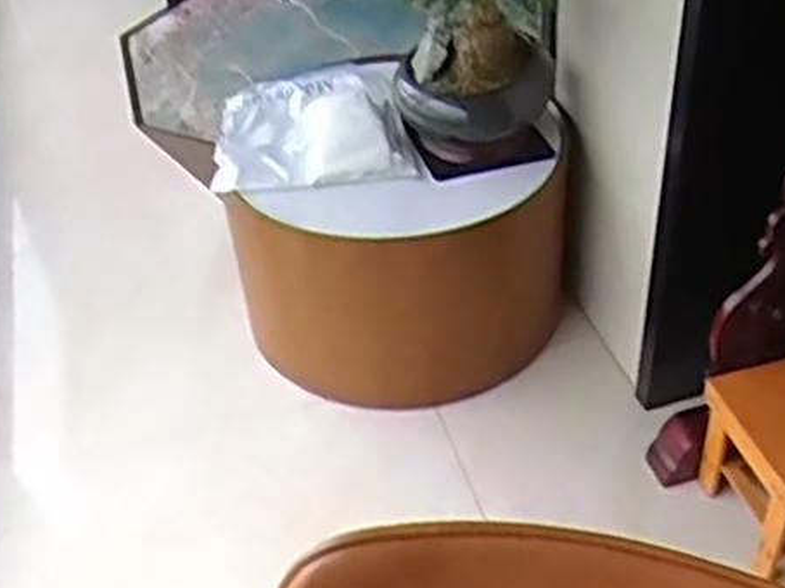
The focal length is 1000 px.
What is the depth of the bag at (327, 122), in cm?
194.0
